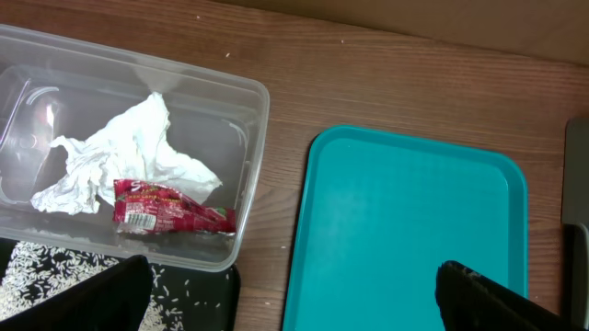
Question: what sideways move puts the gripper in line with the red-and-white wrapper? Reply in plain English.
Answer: 6 inches to the left, more or less.

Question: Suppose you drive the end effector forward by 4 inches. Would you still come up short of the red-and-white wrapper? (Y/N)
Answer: Y.

